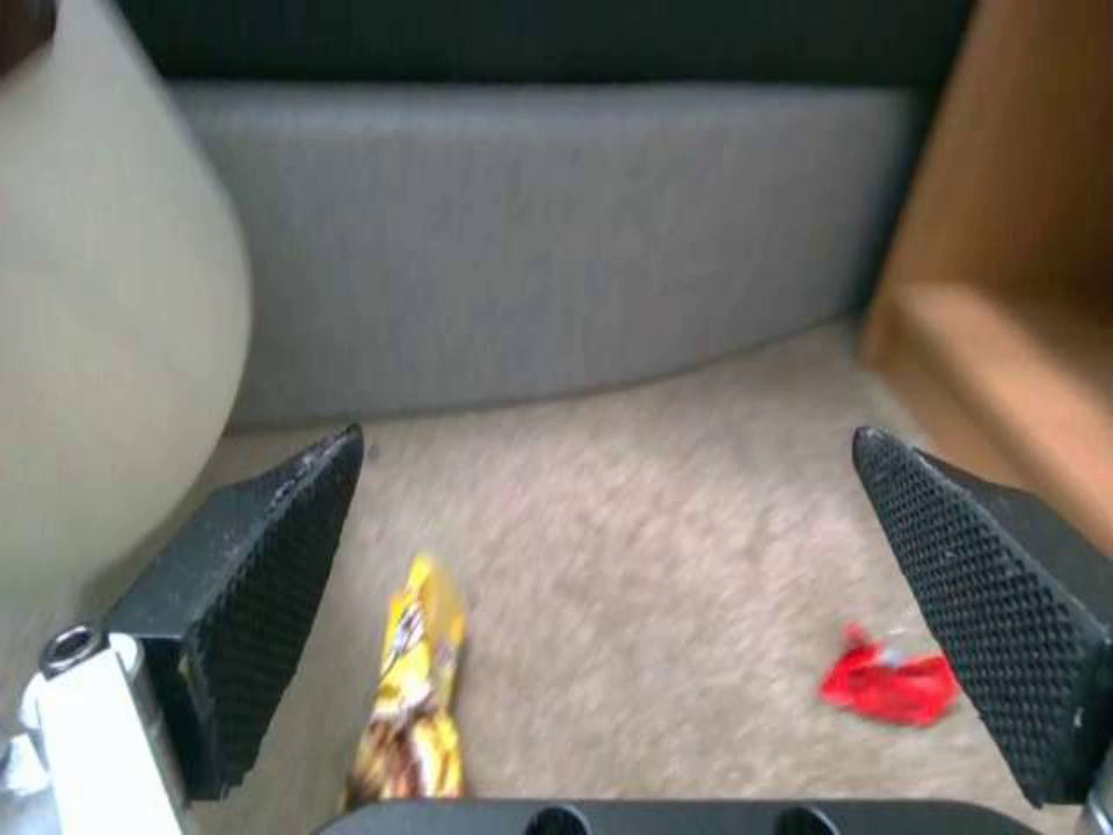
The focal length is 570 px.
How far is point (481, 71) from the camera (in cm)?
35.9
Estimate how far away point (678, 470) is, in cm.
48.1
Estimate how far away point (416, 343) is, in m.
0.404
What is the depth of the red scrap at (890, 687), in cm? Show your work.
Physical size: about 4.6 cm
Endpoints: (879, 721), (901, 655)
Size in the image = sqrt((901 - 879)^2 + (721 - 655)^2) = 70 px
Depth = focal length * physical size / size in the image = 570 * 4.6 / 70 = 37.5 cm
